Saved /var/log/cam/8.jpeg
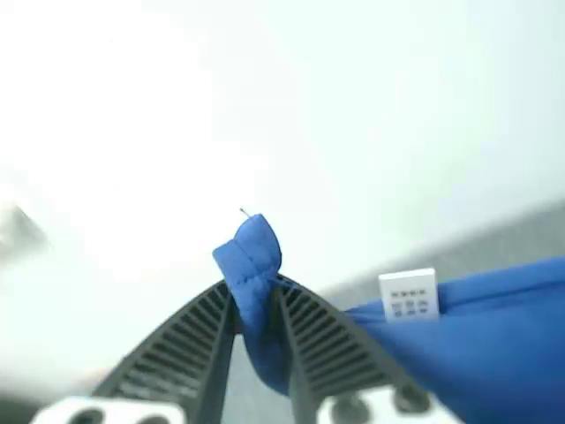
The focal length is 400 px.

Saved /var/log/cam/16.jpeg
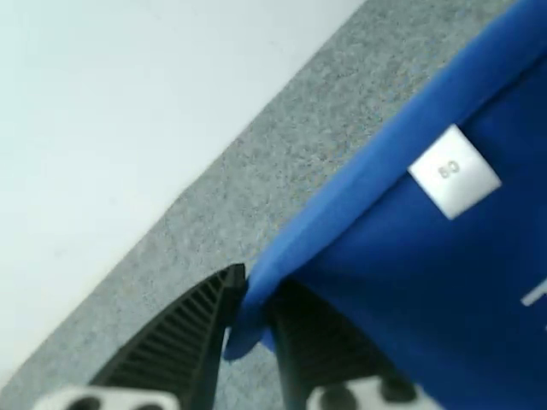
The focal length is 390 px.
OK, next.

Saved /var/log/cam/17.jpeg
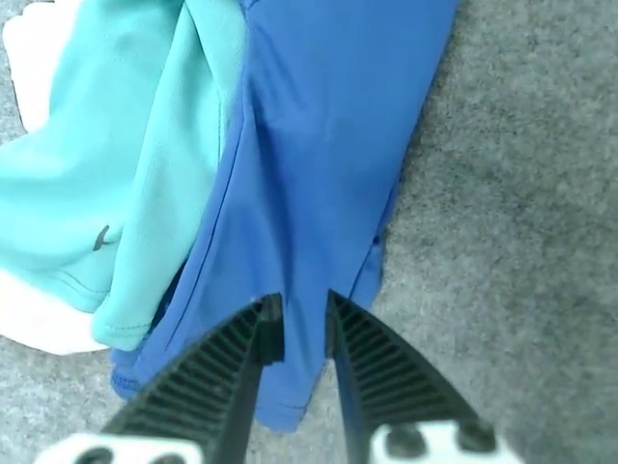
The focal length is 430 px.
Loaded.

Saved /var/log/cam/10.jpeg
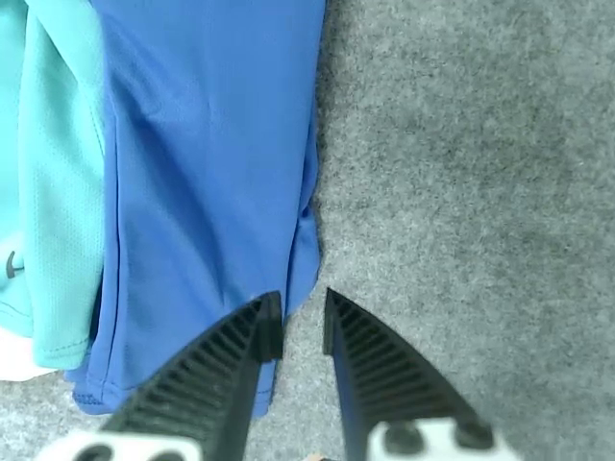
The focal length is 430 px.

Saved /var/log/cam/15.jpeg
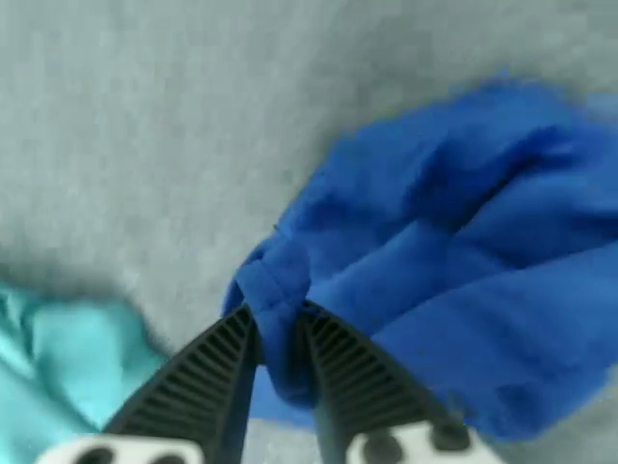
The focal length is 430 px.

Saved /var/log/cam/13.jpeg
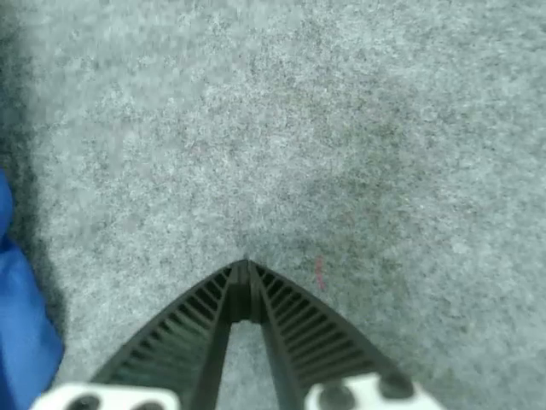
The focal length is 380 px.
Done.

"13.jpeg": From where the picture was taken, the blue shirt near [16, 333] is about 0.136 meters away.
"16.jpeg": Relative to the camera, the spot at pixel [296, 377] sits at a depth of 0.083 meters.
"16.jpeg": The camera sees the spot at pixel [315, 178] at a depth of 0.305 meters.
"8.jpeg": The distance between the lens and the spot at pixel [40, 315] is 0.591 meters.
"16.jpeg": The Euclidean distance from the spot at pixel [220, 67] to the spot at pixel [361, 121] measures 0.139 meters.
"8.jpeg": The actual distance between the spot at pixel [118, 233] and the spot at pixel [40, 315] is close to 0.207 meters.
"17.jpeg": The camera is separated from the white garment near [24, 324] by 0.231 meters.
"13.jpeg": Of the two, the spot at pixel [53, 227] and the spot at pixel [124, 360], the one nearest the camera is the spot at pixel [124, 360].
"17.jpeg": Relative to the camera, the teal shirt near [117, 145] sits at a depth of 0.177 meters.
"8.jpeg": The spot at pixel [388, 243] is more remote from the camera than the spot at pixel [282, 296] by 0.451 meters.
